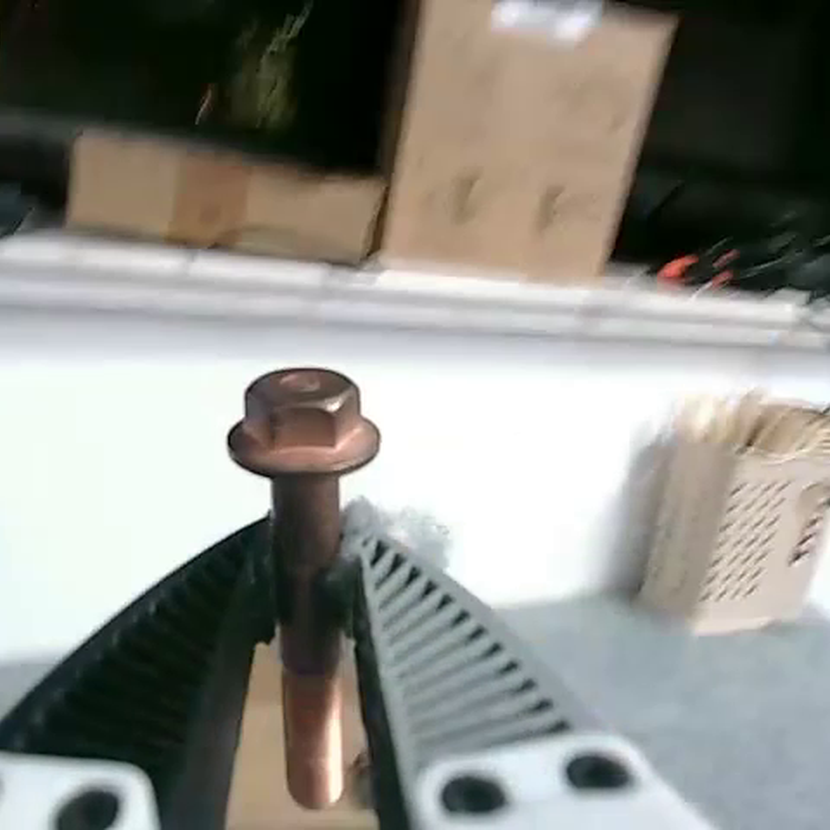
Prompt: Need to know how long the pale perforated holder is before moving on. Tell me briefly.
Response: Roughly 19.1 cm.

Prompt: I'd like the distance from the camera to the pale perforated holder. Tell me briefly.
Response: That's 59.8 cm.

